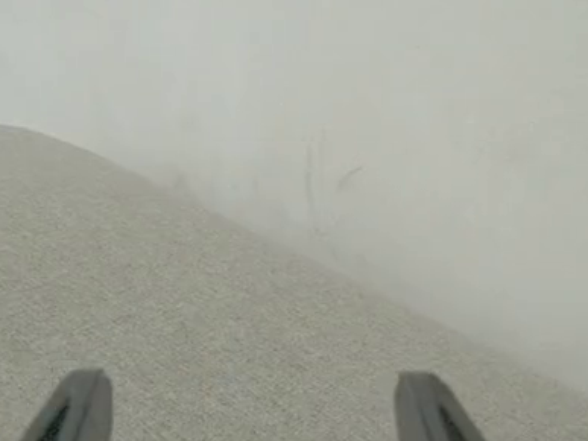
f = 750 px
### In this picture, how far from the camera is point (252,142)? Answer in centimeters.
The camera is 61.9 centimeters from point (252,142).

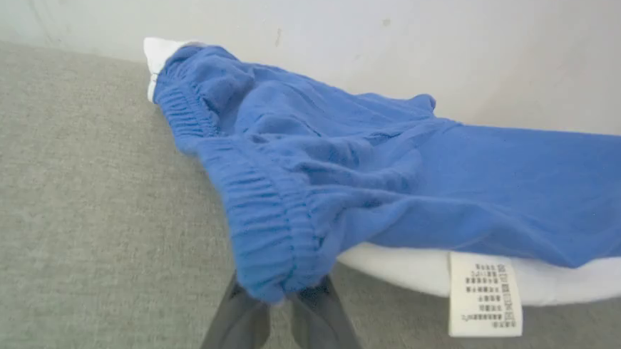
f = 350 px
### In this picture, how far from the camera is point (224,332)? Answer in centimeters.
The camera is 6.5 centimeters from point (224,332).

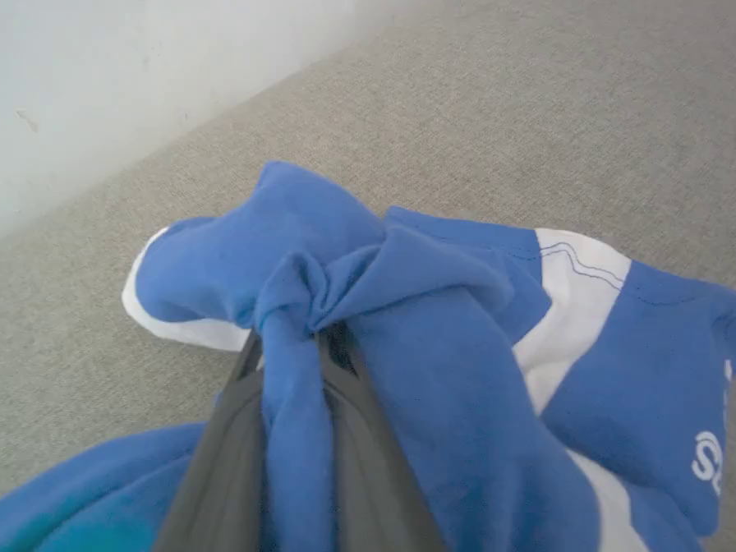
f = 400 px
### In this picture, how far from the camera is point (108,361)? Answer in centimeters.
The camera is 16.8 centimeters from point (108,361).

